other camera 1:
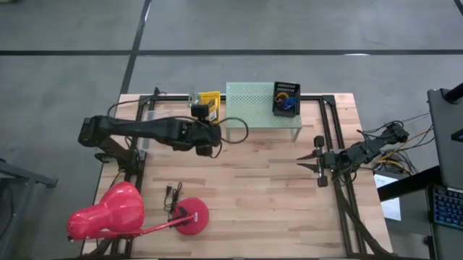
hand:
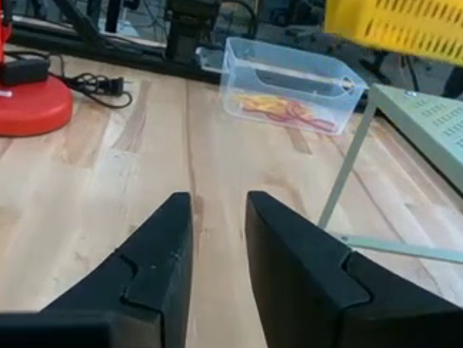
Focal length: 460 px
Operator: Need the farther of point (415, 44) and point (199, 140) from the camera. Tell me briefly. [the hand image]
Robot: Of point (415, 44) and point (199, 140), the one sitting further away is point (199, 140).
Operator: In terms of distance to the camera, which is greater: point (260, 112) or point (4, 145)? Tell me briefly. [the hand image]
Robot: Of point (260, 112) and point (4, 145), the camera is farther from point (260, 112).
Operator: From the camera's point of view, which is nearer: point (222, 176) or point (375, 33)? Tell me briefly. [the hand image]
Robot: Comparing how far point (222, 176) and point (375, 33) are from the camera, the nearer is point (375, 33).
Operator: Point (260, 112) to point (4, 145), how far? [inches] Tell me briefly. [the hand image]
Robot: Measured point to point, point (260, 112) and point (4, 145) are 14.3 inches apart.
